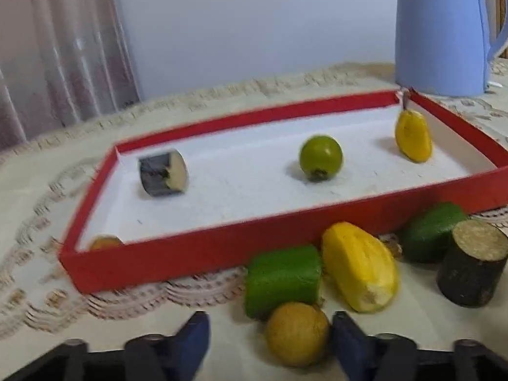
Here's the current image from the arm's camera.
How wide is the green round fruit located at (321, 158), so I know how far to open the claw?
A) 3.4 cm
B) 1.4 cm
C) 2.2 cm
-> A
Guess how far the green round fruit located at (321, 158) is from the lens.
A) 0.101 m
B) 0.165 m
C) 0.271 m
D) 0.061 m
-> C
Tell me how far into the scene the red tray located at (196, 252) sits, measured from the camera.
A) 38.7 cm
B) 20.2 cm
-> B
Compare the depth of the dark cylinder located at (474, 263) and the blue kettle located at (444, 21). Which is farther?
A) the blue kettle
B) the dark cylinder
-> A
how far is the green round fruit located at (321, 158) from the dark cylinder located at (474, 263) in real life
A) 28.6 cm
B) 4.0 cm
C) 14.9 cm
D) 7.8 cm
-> C
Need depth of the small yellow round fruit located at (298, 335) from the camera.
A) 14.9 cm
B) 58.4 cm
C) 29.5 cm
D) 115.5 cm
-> A
